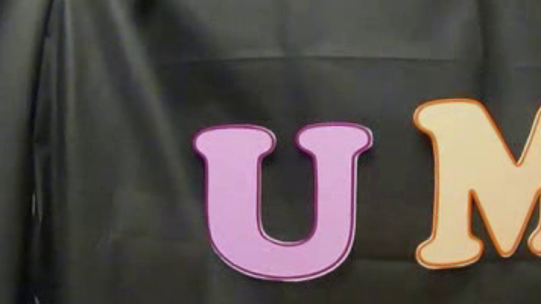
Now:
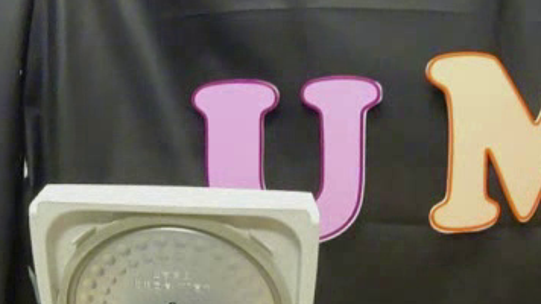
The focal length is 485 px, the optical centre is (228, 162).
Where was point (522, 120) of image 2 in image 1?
[504, 162]
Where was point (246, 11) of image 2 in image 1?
[245, 59]
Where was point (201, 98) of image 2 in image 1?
[202, 142]
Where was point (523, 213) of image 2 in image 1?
[505, 249]
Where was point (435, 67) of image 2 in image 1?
[422, 113]
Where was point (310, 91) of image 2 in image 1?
[305, 137]
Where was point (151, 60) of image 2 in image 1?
[154, 104]
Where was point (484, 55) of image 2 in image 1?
[469, 101]
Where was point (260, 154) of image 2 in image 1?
[257, 196]
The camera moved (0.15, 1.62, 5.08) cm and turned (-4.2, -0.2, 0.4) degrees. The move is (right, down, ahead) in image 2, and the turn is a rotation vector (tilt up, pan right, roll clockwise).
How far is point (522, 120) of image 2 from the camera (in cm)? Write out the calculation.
In image 1: (504, 162)
Lens distortion: too large to triangulate
Depth ≈ 64.3 cm
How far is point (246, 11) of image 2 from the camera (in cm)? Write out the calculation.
In image 1: (245, 59)
Lens distortion: too large to triangulate
Depth ≈ 80.1 cm
